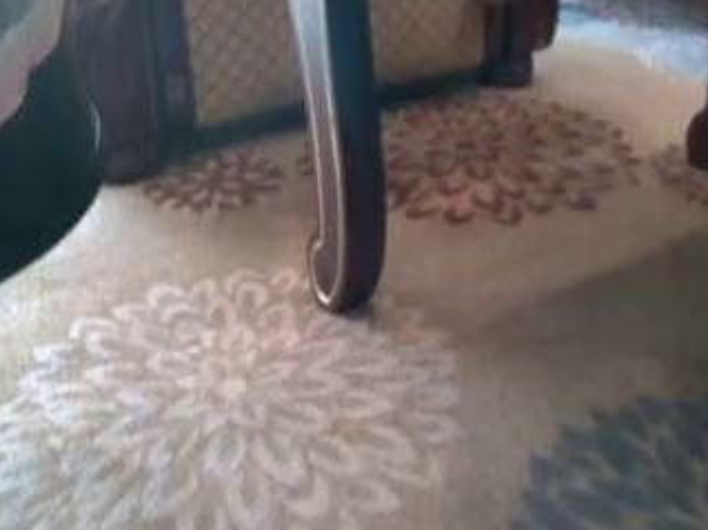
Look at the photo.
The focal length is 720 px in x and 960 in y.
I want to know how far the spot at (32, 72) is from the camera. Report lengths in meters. The camera is 0.451 m from the spot at (32, 72).
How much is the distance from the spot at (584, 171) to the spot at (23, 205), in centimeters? Roughly 90.1 cm.
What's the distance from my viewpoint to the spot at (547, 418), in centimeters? Depth: 66.1 cm.
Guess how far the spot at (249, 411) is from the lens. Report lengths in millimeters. 692 mm.
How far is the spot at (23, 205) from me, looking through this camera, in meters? The spot at (23, 205) sits about 0.468 m away.
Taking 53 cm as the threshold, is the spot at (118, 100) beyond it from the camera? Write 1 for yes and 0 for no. 1
